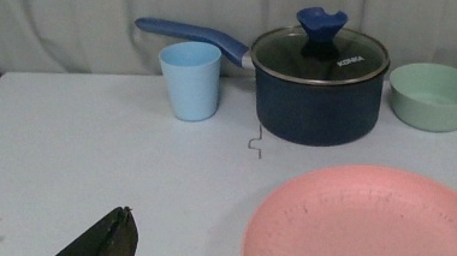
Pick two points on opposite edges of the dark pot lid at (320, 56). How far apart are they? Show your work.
True size ≈ 16.5 cm
Edge pixels: (251, 52), (388, 60)
Apparent size = sqrt((388 - 251)^2 + (60 - 52)^2) = 137 px
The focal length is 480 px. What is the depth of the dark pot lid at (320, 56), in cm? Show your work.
Depth = focal length * true size / apparent size = 480 * 16.5 / 137 = 57.8 cm
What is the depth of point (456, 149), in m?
0.585
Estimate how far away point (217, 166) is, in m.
0.548
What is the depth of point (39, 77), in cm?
72.2
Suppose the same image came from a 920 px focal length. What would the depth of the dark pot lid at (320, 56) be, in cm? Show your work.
Depth = focal length * true size / apparent size = 920 * 16.5 / 137 = 110.8 cm
